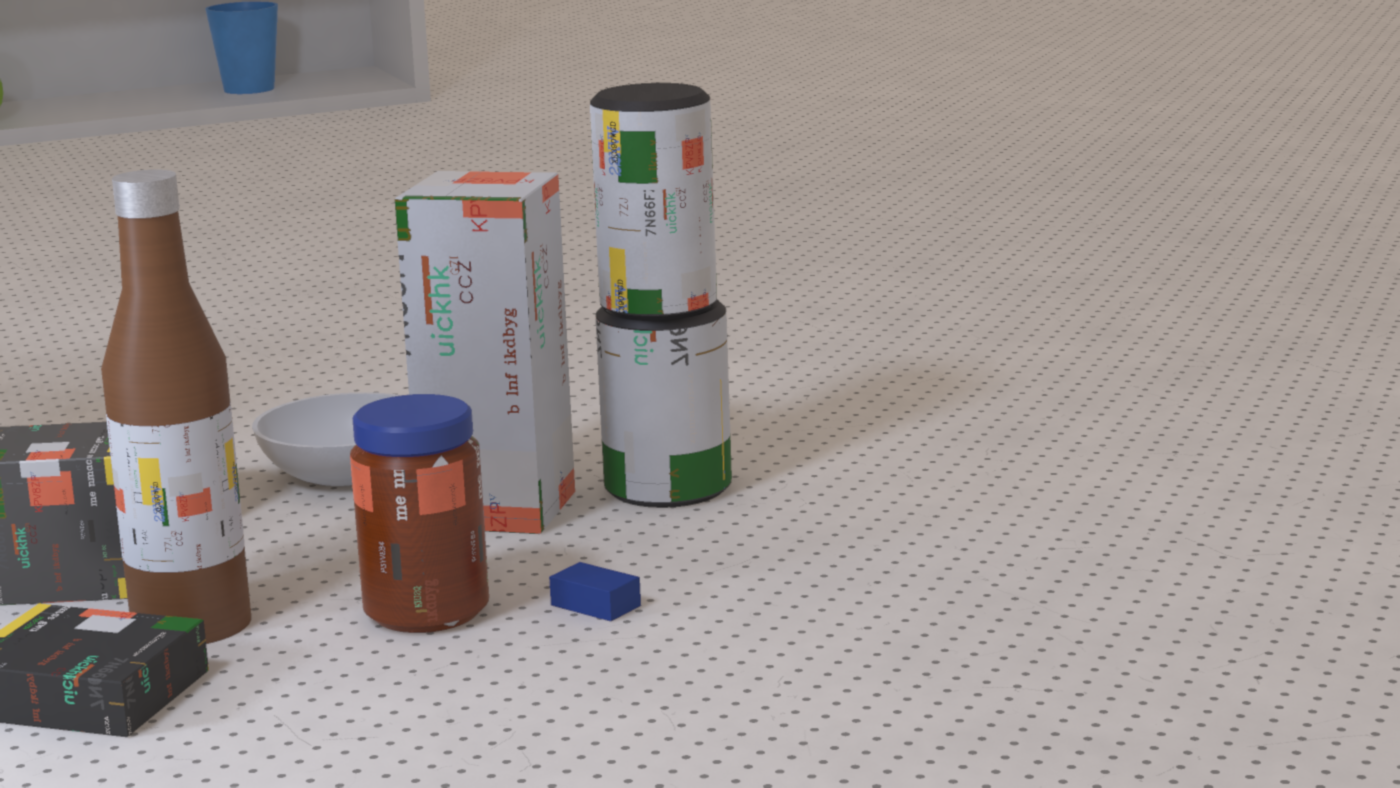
Check which of the jar at (419, 513) and the point at (368, 179) is farther from the camera. Use a full sentence.
Of the pair the jar at (419, 513) and the point at (368, 179), the one farther out is the point at (368, 179).
Which one is farther, camera-wise: the point at (1172, 128) or the can at (654, 200)? Use a full sentence.
Between the point at (1172, 128) and the can at (654, 200), the more distant from the lens is the point at (1172, 128).
What is the true 3D distance from the box at (493, 329) to the can at (654, 200) (feet)? Use a full sentence.
The box at (493, 329) and the can at (654, 200) sit about 0.4 feet from each other.
Say the depth of the box at (493, 329). Report lengths in feet. Use a full sentence.
The depth of the box at (493, 329) is 4.2 feet.
What's farther from the viewpoint: the point at (321, 223) or the point at (846, 81)? Use a full sentence.
Measured from the camera, the farther of the point at (321, 223) and the point at (846, 81) is the point at (846, 81).
